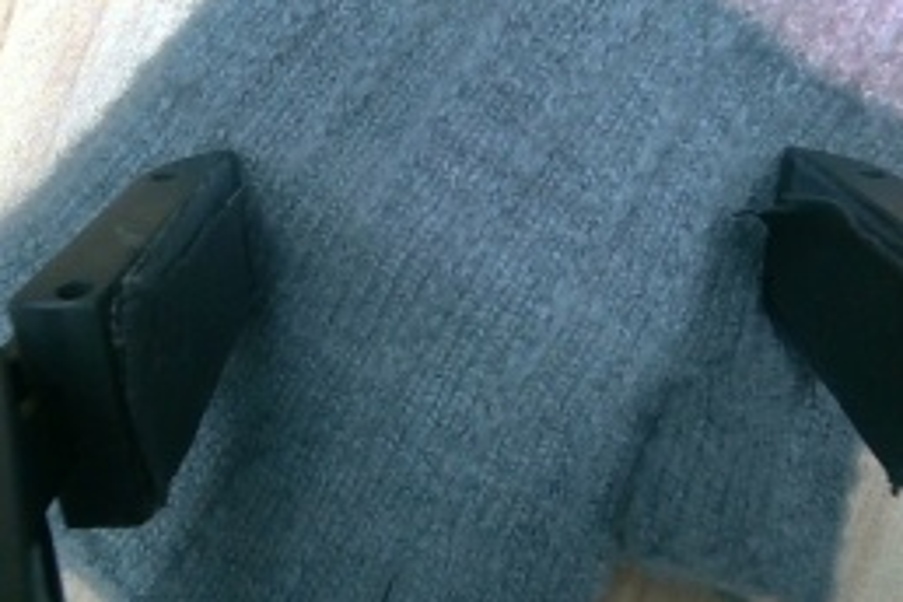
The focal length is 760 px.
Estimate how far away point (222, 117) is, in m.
0.10
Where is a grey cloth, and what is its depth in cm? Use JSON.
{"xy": [516, 407], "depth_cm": 9.3}
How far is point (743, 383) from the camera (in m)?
0.10
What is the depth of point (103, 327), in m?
0.06
